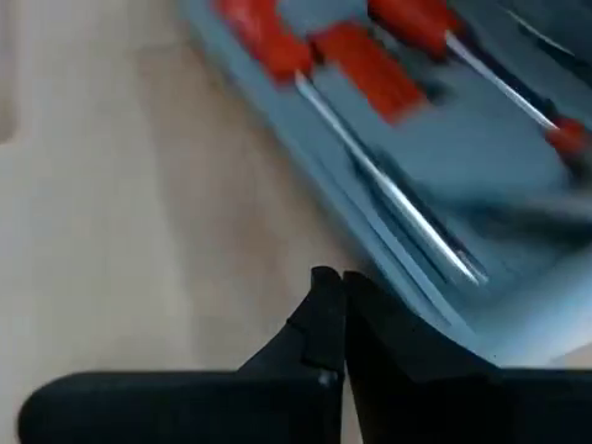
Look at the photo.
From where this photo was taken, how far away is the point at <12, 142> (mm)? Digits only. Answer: 142
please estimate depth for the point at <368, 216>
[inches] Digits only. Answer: 4.6
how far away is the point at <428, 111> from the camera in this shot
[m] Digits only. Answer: 0.134
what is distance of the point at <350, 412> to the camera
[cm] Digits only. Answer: 9.7
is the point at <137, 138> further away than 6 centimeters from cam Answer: yep
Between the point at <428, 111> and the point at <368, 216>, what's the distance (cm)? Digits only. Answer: 4.6
